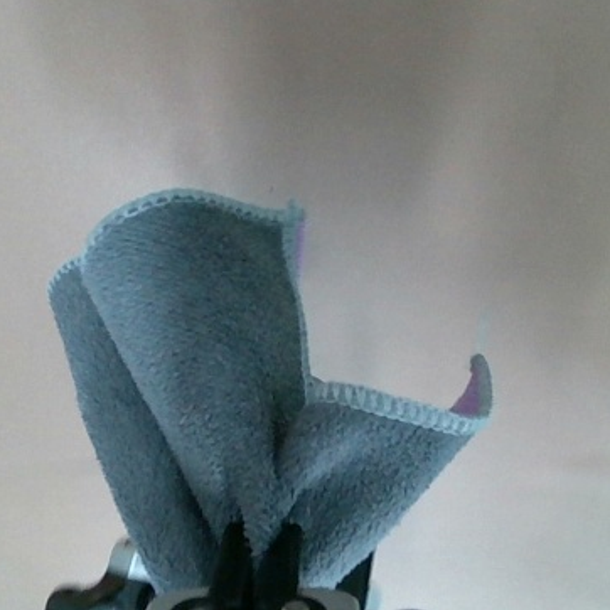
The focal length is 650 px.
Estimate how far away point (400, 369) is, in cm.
60.4
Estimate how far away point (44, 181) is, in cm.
42.4
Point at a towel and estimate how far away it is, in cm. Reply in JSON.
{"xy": [214, 428], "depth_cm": 20.8}
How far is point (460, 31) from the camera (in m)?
0.393
